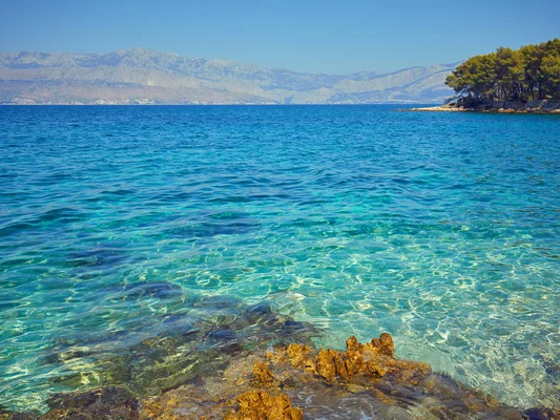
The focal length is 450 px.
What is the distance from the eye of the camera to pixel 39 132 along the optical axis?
50163 millimetres

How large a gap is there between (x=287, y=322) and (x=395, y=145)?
33696mm

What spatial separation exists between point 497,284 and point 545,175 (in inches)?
591

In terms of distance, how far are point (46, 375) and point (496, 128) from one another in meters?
57.0

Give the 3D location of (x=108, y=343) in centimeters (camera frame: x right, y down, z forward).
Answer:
(-265, 207, 703)

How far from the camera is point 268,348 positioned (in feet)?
22.2

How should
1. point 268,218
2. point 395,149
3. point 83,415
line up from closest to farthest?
1. point 83,415
2. point 268,218
3. point 395,149

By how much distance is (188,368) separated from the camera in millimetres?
6300

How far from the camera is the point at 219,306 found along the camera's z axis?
27.4 ft

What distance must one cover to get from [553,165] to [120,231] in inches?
904

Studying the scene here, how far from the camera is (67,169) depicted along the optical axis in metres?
24.3

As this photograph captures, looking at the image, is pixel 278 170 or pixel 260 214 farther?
pixel 278 170

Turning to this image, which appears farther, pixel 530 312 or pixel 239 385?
pixel 530 312

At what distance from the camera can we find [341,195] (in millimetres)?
17736

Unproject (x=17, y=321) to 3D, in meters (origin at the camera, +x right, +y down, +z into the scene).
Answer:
(-4.50, 1.92, 7.82)

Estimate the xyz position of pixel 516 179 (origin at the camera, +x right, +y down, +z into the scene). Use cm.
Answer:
(1096, -144, 2069)

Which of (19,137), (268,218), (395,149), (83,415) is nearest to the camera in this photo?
(83,415)

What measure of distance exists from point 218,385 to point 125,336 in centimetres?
226

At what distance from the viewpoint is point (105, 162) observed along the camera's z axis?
2726cm

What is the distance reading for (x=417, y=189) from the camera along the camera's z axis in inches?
745

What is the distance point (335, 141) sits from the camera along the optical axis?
4343 centimetres

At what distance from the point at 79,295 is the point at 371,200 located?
1107 cm
